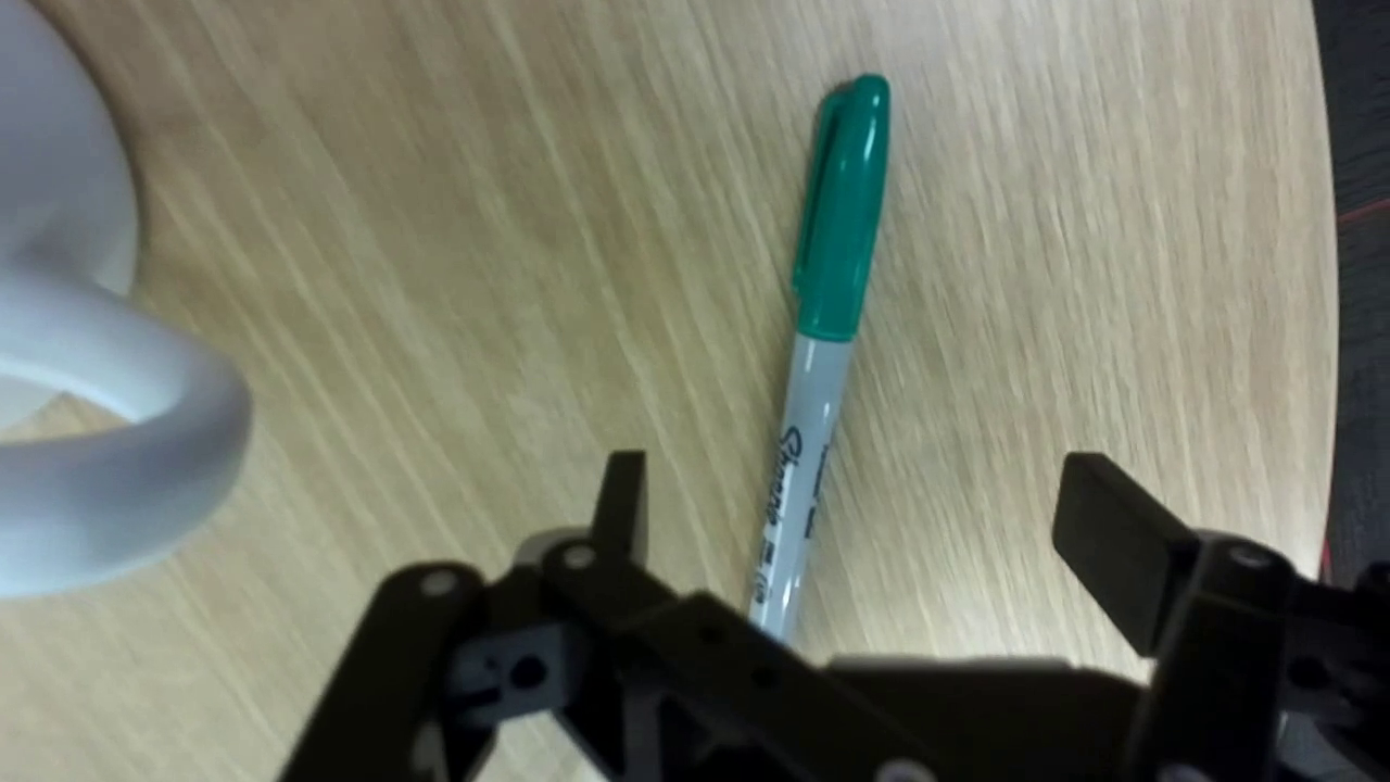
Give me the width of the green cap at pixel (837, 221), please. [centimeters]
1.5 cm
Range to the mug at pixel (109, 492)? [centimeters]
9.1 cm
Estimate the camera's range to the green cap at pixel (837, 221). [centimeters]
15.9 cm
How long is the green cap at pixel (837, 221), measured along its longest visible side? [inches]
2.0 in
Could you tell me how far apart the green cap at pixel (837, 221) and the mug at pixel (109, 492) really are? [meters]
0.125 m
